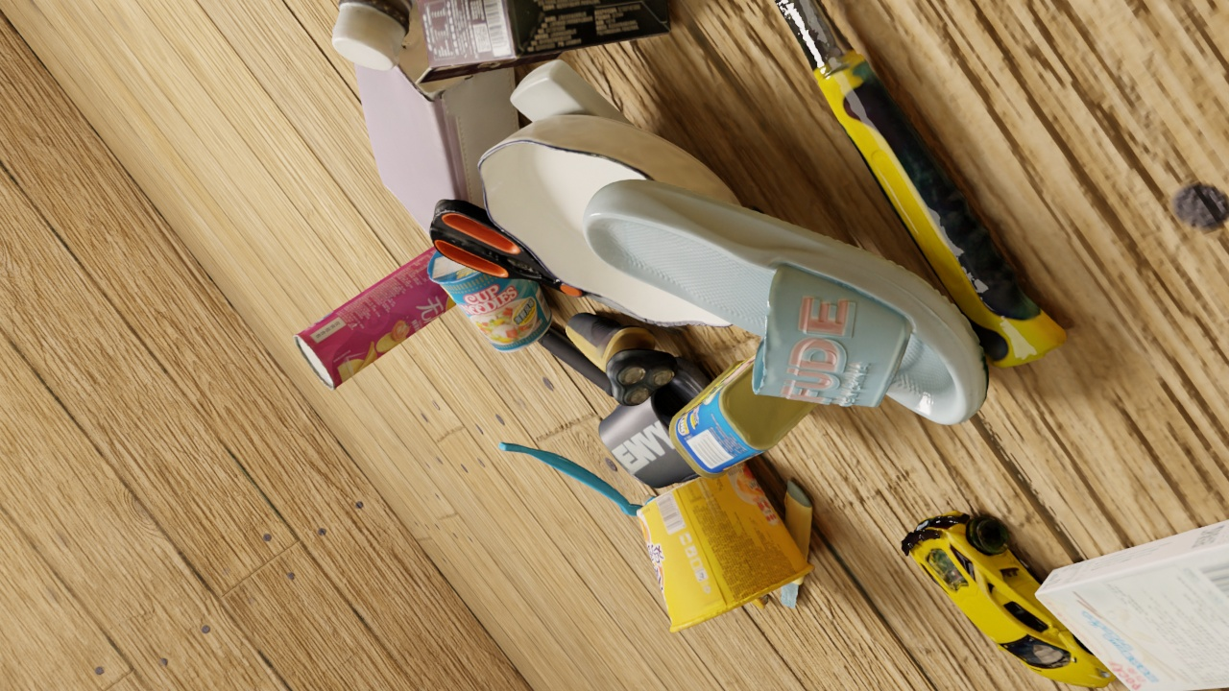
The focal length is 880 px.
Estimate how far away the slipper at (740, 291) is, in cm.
49.0
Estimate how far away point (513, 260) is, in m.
0.73
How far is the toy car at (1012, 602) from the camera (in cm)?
59.4
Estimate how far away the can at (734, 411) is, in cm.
62.8
